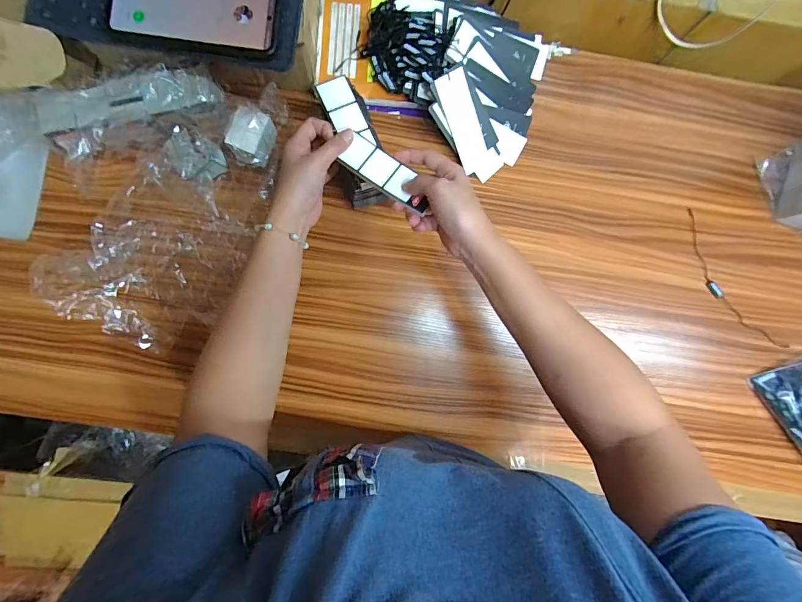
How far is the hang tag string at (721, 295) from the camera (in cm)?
51.9
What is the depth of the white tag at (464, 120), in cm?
47.2
